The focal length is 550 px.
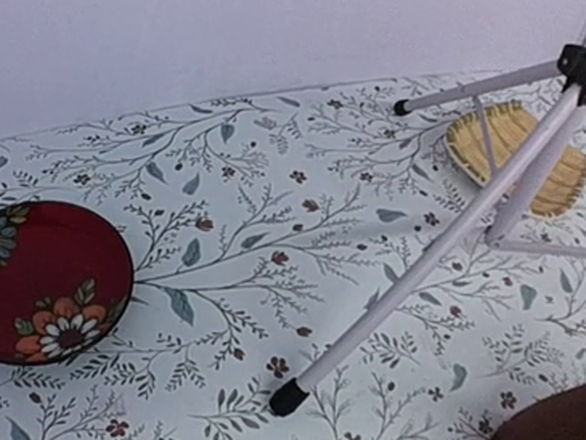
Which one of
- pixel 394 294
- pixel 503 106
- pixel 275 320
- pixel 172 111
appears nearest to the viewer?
pixel 394 294

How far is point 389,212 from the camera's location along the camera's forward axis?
54.2 cm

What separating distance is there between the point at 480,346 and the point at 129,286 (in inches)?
11.84

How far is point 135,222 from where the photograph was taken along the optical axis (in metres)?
0.471

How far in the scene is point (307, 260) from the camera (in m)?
0.480

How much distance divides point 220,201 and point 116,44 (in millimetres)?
187

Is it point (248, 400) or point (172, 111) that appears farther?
point (172, 111)

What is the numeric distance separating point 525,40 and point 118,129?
2.099 feet

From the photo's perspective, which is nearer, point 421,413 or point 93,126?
point 421,413

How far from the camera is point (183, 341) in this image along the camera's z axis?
0.403 meters

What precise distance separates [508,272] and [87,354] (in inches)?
15.59

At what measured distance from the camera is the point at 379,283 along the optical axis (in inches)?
18.88

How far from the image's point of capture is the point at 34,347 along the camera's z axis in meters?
0.360

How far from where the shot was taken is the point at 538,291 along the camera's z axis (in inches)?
20.11

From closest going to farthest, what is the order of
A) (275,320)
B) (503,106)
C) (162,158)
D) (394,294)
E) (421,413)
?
1. (394,294)
2. (421,413)
3. (275,320)
4. (162,158)
5. (503,106)

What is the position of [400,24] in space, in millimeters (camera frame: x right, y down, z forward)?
(139, -243, 652)

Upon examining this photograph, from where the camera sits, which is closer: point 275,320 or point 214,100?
point 275,320

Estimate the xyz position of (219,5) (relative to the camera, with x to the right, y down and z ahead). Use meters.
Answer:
(-0.071, -0.217, 0.521)

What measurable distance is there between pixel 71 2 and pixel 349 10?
312mm

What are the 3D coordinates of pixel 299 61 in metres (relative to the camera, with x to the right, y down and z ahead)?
(0.010, -0.185, 0.625)

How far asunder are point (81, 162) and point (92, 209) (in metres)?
0.065

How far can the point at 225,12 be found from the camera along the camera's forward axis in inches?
20.87

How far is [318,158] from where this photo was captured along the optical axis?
57.7 cm
